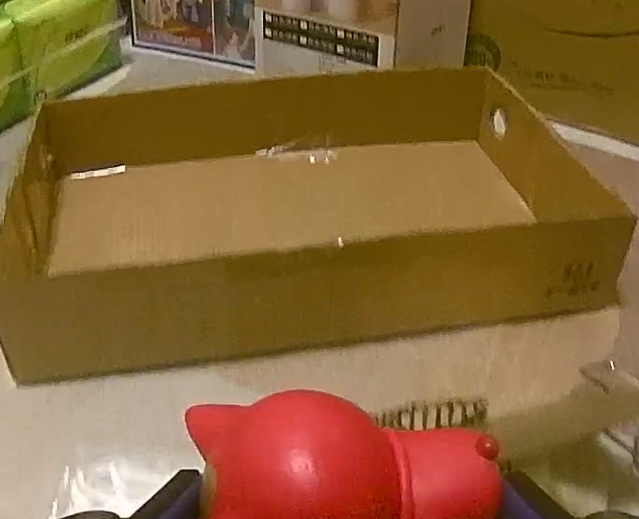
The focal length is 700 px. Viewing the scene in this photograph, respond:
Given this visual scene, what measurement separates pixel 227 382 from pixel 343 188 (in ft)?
0.626

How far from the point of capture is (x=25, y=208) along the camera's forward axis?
0.374 meters

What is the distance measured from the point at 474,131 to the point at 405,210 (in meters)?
0.123

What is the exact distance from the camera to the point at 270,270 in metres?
0.312

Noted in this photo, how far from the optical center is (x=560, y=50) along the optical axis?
1.809 feet

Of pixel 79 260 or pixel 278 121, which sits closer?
pixel 79 260

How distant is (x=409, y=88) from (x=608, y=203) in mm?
192

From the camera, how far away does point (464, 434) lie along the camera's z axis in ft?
0.464

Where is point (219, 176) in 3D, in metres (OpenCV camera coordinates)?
(-0.070, -0.059, 0.486)

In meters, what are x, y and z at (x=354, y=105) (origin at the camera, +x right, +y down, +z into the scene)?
(0.024, -0.113, 0.502)

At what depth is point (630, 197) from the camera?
1.601 ft

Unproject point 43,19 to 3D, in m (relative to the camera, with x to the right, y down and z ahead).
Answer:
(-0.244, -0.215, 0.557)

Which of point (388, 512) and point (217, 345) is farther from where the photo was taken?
point (217, 345)

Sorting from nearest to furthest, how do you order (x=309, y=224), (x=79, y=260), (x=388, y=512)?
1. (x=388, y=512)
2. (x=79, y=260)
3. (x=309, y=224)

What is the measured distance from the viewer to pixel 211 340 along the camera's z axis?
0.331 m

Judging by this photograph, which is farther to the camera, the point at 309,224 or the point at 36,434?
the point at 309,224

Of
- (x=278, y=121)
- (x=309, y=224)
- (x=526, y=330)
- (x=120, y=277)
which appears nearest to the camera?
(x=120, y=277)

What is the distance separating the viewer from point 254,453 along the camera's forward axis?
0.409ft

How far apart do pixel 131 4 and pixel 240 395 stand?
0.524 meters

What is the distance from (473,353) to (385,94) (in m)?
0.228

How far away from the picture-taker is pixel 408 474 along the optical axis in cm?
13.2

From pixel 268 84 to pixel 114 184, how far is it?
12.8 centimetres

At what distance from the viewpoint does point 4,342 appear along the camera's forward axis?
12.02 inches
